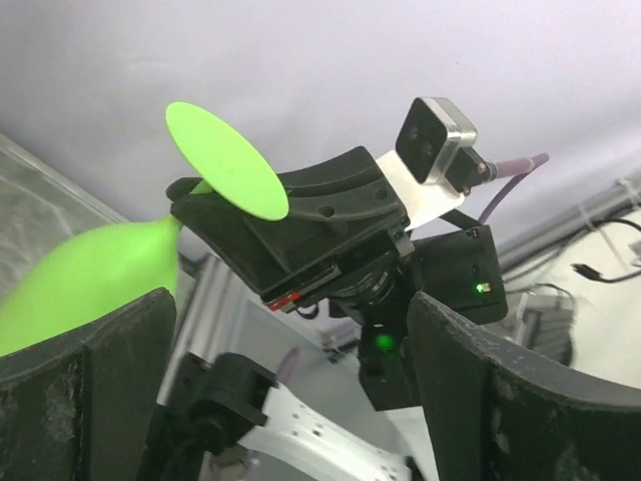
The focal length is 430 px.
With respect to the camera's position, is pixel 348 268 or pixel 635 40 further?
pixel 635 40

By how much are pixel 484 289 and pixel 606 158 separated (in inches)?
15.47

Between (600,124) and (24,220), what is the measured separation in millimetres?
713

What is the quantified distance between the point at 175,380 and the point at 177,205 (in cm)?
40.3

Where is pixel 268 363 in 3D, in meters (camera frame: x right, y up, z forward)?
(-0.083, -0.198, 0.693)

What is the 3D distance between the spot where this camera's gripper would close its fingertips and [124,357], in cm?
5.9

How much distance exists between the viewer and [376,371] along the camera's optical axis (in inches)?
13.13

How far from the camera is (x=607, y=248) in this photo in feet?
1.967

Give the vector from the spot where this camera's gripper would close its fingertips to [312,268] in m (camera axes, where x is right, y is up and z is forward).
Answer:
(0.006, 0.002, 0.103)

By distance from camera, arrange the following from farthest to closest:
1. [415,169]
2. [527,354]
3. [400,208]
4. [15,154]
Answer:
[15,154], [415,169], [400,208], [527,354]

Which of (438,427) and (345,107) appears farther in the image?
(345,107)

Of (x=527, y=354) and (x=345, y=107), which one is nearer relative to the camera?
(x=527, y=354)

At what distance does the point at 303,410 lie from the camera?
0.468 m

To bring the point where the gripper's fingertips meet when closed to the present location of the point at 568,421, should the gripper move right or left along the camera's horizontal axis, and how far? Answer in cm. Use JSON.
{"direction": "right", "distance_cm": 4.3}

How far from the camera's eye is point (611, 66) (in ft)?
1.610

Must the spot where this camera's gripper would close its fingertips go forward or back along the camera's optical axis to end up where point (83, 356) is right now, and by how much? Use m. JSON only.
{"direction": "back", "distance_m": 0.063}

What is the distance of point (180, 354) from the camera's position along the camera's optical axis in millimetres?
580

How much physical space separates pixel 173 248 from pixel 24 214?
40.7 cm

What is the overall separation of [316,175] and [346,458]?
1.111 ft

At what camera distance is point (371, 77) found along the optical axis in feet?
1.693

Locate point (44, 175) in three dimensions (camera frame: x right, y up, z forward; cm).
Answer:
(-37.0, 8.7, 56.5)

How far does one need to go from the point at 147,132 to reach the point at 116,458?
548 millimetres

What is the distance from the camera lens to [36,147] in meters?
0.590

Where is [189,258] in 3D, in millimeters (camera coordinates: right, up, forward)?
(-215, -29, 705)

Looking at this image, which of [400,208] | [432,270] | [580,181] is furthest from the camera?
[580,181]

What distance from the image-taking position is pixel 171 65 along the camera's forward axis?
51.7 centimetres

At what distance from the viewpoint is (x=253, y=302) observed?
0.740 metres
